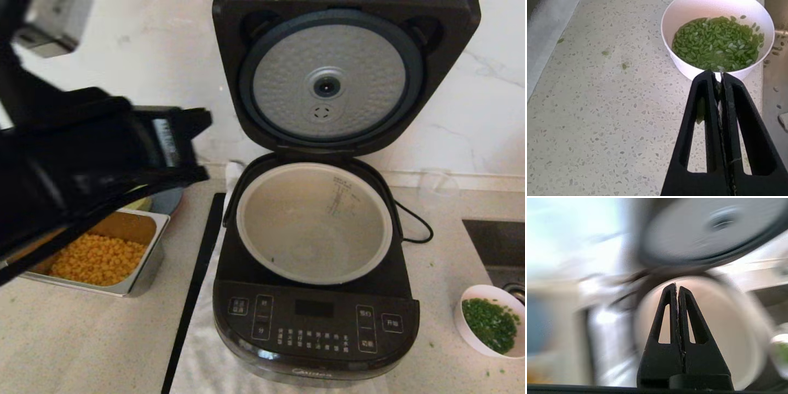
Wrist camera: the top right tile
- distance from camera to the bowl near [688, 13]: 0.377 meters
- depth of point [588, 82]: 0.374 meters
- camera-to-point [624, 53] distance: 0.390 meters
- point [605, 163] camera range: 0.324 meters
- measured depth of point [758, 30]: 0.348 meters
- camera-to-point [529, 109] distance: 0.364 meters
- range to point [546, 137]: 0.346 meters
